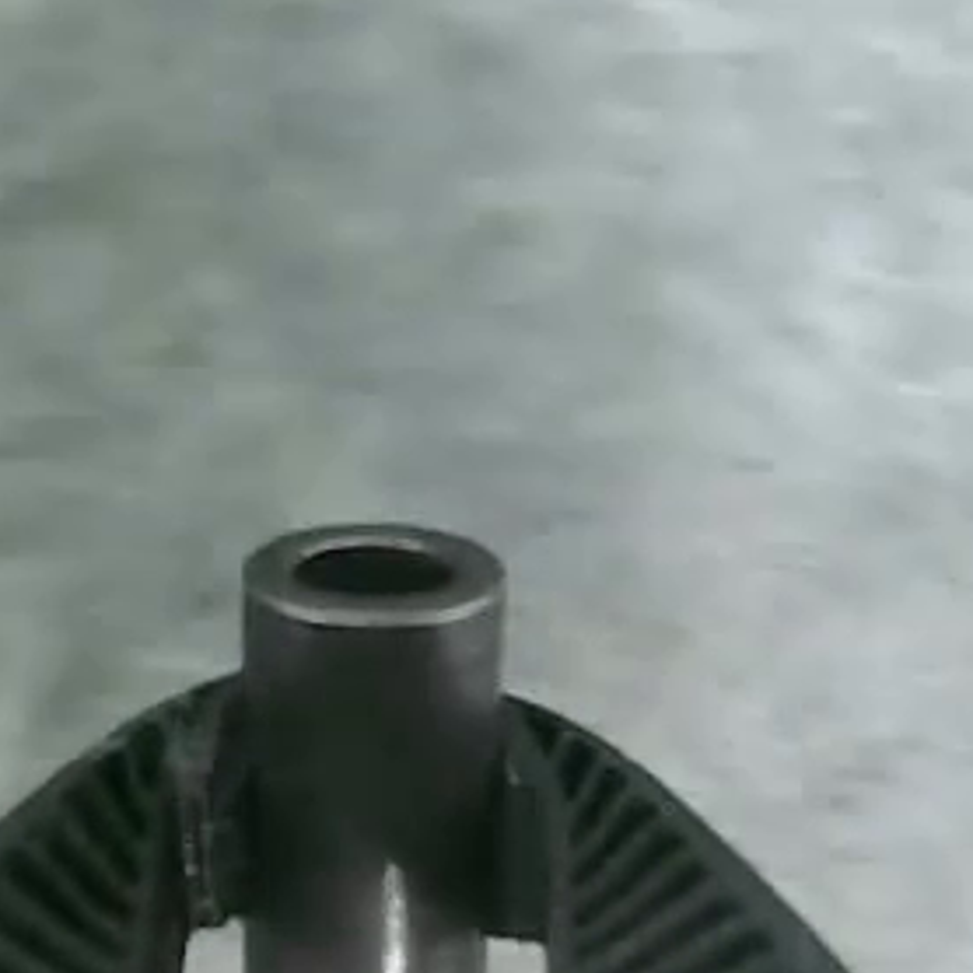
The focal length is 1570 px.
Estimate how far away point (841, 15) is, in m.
0.164
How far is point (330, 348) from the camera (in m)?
0.150
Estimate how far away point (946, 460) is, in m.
0.167
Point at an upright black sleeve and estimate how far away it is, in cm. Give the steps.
Location: (372, 691)
Edges: (236, 794), (512, 794)
Size in pixels = 512 - 236 = 276 px
True size: about 2.1 cm
Depth = focal length * true size / size in pixels = 1570 * 2.1 / 276 = 11.9 cm
